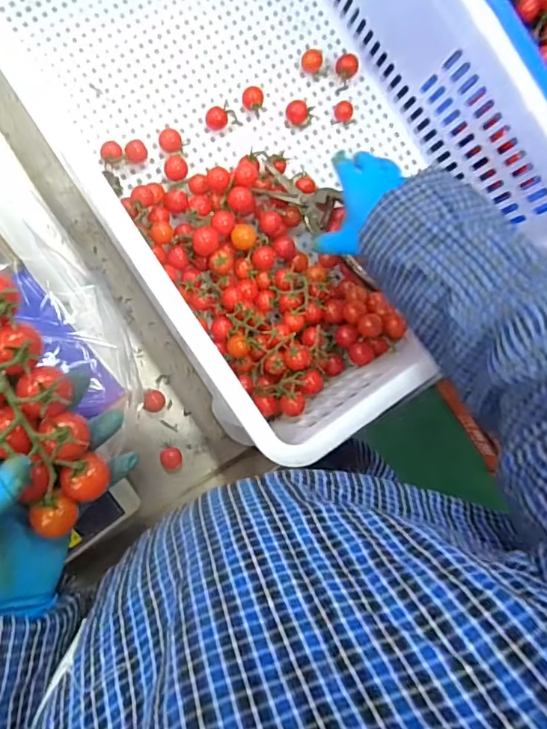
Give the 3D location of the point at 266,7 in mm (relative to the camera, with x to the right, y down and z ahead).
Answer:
(-13, -432, 640)

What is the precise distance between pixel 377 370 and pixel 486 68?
31.2cm

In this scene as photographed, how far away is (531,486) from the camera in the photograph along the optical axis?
33.2 centimetres

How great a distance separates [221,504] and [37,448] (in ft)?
0.35

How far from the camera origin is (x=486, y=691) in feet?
0.64

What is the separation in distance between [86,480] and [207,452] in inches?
12.33

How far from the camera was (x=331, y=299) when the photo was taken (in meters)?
0.60

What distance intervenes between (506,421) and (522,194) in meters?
0.31

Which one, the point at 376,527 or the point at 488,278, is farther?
the point at 488,278

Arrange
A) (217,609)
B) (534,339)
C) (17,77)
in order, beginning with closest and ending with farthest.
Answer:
1. (217,609)
2. (534,339)
3. (17,77)

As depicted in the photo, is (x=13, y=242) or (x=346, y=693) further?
(x=13, y=242)

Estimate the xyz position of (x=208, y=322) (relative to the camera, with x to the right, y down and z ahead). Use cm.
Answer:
(-7.7, -4.7, 58.5)

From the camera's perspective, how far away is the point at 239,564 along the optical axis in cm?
25.3

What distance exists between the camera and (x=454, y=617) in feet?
0.71

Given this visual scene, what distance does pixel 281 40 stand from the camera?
2.104 feet

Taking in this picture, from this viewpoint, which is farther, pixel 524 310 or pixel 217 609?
pixel 524 310

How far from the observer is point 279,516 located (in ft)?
0.93

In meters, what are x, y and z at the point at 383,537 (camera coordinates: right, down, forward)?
(0.050, 0.083, 0.268)

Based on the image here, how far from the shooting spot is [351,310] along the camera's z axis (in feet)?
1.92

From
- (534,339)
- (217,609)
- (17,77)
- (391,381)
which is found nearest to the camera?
(217,609)

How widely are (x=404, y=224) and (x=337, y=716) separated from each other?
1.132 feet

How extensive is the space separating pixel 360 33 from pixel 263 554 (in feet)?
2.06

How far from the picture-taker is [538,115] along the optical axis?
21.16 inches
